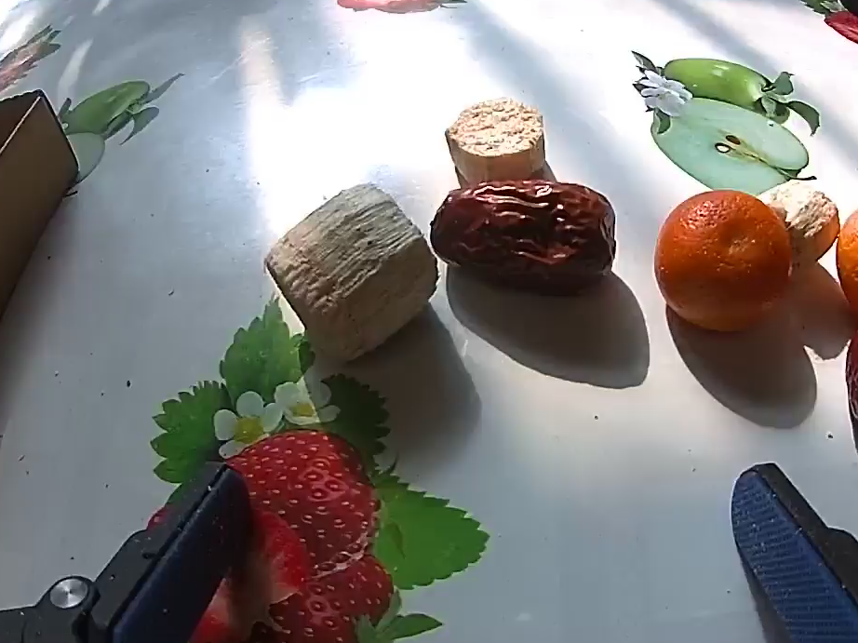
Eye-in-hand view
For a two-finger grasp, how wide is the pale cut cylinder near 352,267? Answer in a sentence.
A gripper closing on the pale cut cylinder near 352,267 needs an opening of about 3.0 centimeters.
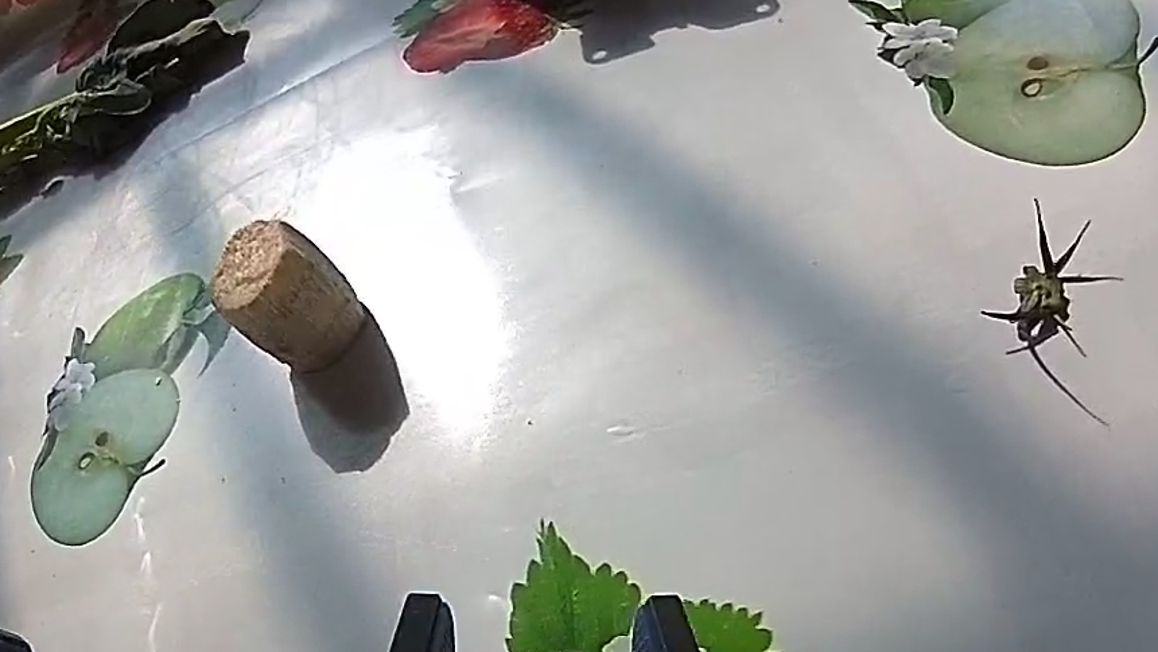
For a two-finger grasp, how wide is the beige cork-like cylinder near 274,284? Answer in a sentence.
A gripper closing on the beige cork-like cylinder near 274,284 needs an opening of about 2.5 centimeters.
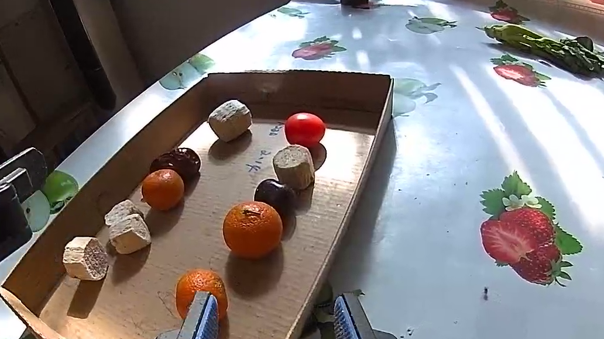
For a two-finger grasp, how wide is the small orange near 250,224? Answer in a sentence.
A gripper closing on the small orange near 250,224 needs an opening of about 3.5 centimeters.
